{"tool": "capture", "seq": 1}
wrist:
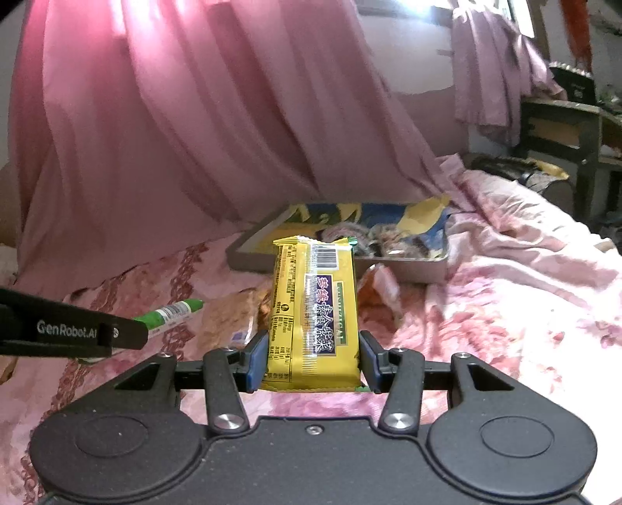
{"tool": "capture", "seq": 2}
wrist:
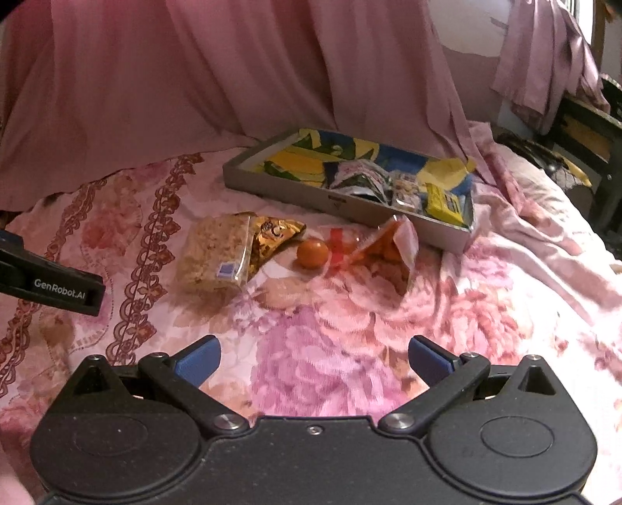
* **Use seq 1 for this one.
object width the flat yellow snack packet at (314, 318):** 4.3 centimeters.
